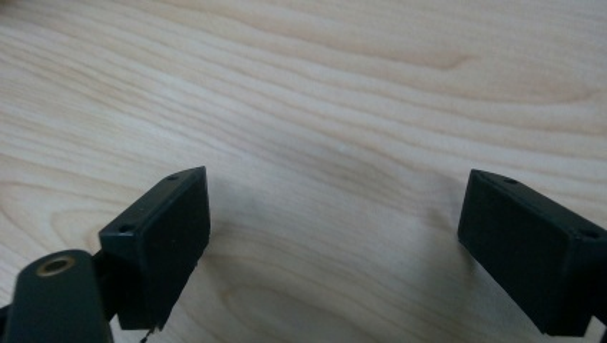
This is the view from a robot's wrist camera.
Estimate depth: point [347, 216]. Tell me briefly. Somewhere near 0.106 meters.
How distant is point [570, 152] from point [563, 39]? Tell me briefly. The distance is about 0.064 meters.
Say which is nearer to the lens: point [570, 152] or point [239, 325]. Tell me briefly. Going with point [239, 325].
Camera-to-point [563, 39] range? Tell me briefly. Roughly 0.143 meters from the viewpoint.
Which lies at the greater depth: point [294, 200] or point [90, 67]? Tell me briefly. Point [90, 67] lies farther out.
From where this photo was taken, how far away is point [185, 132]? Tell me briefly. 0.123 meters.
